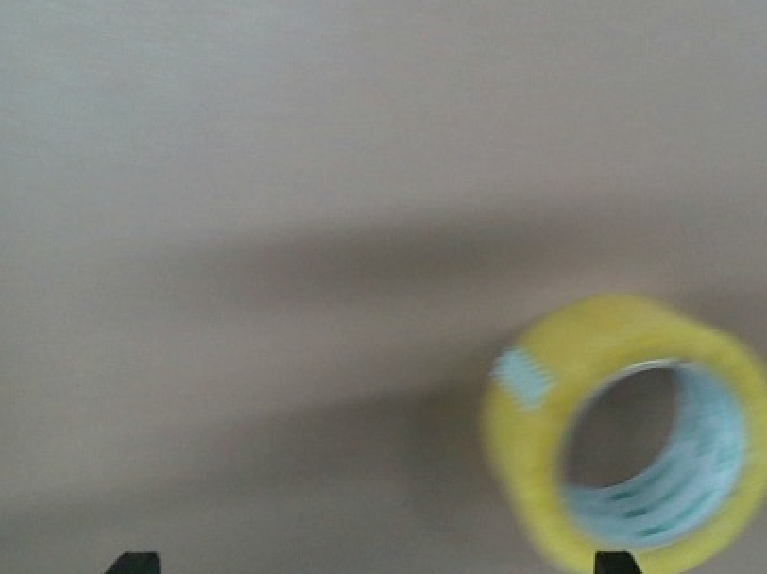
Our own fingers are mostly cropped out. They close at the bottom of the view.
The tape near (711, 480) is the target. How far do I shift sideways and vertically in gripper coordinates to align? 0.129 m right, 0.029 m down
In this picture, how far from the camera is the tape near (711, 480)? 0.304 m
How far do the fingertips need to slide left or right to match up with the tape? 0.129 m right
